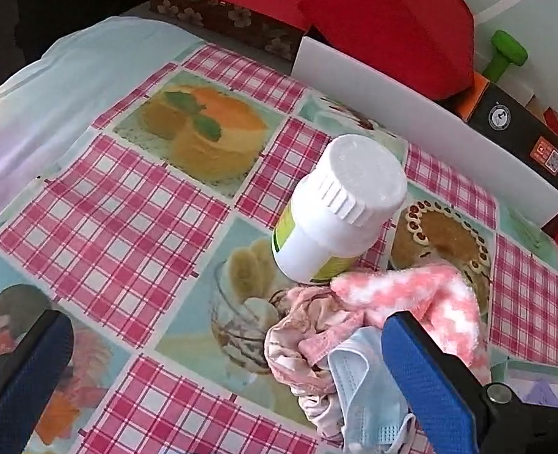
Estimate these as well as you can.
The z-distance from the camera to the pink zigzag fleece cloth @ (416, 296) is 8 in.
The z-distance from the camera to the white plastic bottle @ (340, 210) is 7 in.
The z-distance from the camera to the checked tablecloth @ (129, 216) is 10 in.
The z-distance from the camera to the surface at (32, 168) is 9 in.
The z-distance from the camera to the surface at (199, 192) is 11 in.
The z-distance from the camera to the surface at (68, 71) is 12 in.
